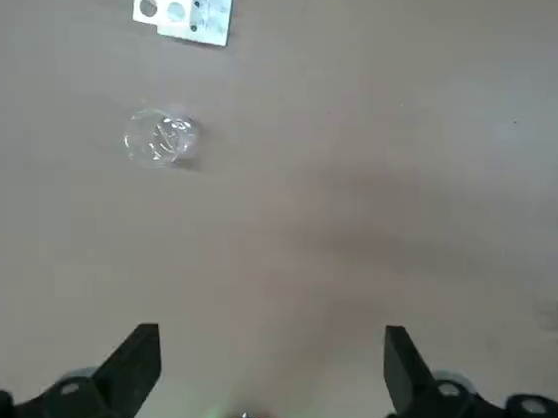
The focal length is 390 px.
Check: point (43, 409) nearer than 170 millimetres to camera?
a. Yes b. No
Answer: a.
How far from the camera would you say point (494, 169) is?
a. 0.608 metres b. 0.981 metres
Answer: a.
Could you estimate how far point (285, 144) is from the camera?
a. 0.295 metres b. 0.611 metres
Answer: b.
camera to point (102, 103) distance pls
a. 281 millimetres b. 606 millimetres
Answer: b.
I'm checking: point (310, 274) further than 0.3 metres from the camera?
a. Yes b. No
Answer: a.
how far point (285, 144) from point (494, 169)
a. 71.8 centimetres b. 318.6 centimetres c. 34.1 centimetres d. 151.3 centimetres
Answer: c.
